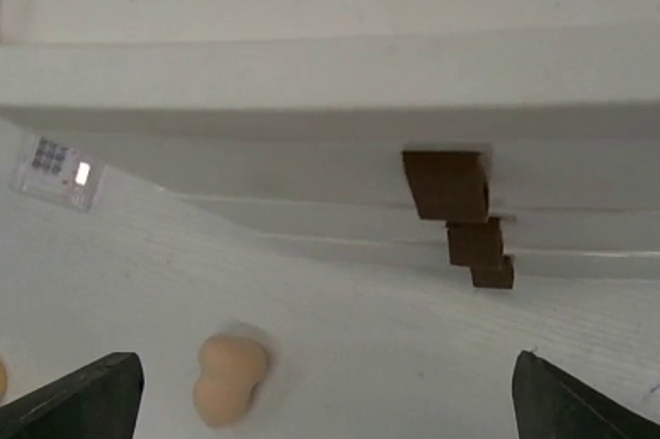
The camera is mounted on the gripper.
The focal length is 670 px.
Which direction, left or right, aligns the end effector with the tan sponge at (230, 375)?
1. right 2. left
2

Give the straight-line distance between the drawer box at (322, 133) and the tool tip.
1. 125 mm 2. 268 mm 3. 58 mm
3

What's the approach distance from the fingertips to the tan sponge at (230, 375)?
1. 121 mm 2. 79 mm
1

